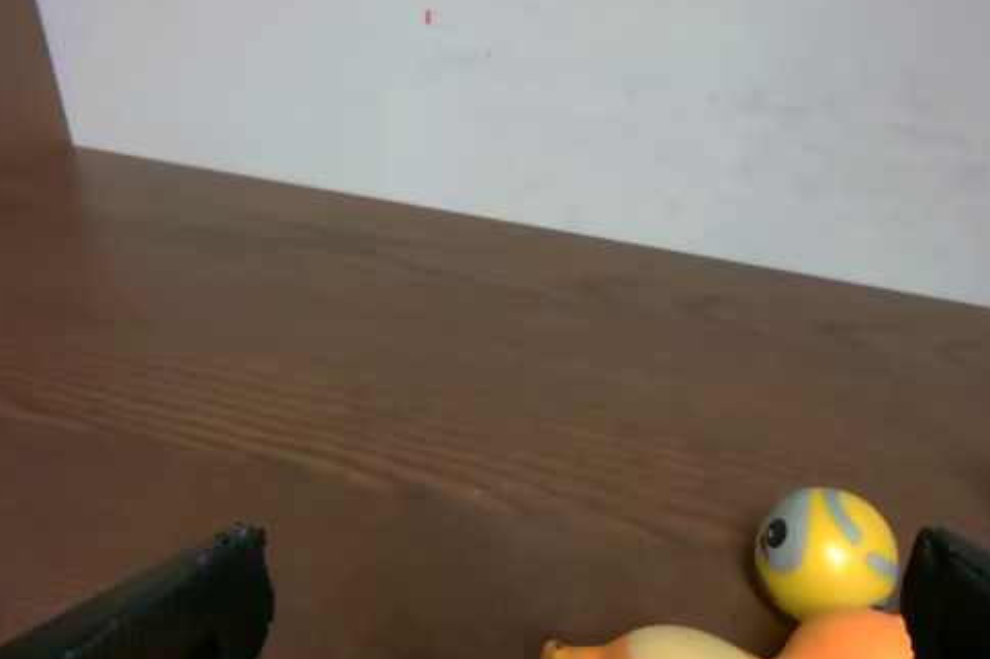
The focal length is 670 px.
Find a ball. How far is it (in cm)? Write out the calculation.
Location: (825, 543)
Opposite edges: (758, 562), (892, 537)
Apparent size = sqrt((892 - 758)**2 + (562 - 537)**2) = 136 px
True size ~ 5.5 cm
Distance = focal length * true size / apparent size = 670 * 5.5 / 136 = 27.1 cm
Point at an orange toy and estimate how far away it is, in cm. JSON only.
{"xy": [847, 655], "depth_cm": 21.3}
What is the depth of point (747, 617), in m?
0.291
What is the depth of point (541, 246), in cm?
59.1
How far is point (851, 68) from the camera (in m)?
0.520
